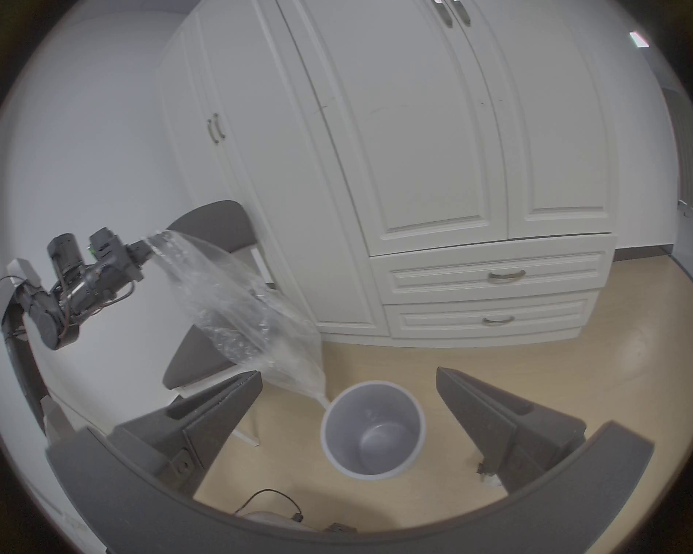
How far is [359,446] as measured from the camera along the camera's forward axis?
46.3 cm

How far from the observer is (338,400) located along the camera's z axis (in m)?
0.414

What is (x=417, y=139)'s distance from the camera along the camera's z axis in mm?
367

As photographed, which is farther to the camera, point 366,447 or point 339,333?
point 339,333

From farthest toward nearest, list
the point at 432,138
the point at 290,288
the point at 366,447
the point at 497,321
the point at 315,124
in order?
the point at 290,288 > the point at 497,321 > the point at 366,447 > the point at 315,124 > the point at 432,138

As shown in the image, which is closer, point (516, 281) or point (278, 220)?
point (516, 281)

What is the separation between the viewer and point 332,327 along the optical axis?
0.849 m

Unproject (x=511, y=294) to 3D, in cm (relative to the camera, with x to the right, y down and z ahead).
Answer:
(49.5, 5.2, 45.8)

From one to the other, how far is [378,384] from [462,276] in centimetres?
37.0

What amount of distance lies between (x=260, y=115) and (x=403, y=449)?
3.535 feet

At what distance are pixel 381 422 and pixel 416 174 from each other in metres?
0.715

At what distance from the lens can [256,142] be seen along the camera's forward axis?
0.492 m

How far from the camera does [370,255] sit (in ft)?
1.908

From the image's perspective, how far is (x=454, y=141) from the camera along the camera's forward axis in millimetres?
341

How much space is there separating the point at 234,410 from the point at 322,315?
77.7 centimetres

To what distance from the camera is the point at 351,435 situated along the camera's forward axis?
453 mm

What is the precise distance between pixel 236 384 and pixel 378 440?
0.634 meters

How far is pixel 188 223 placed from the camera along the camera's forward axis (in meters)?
0.550

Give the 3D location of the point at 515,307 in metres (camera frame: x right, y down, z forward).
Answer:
(0.540, 0.097, 0.481)

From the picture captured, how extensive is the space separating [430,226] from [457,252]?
10.2 cm

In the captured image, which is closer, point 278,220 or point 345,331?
point 278,220

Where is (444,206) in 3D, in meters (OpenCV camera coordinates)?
(0.246, -0.176, 0.430)

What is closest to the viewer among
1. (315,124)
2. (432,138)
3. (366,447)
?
(432,138)
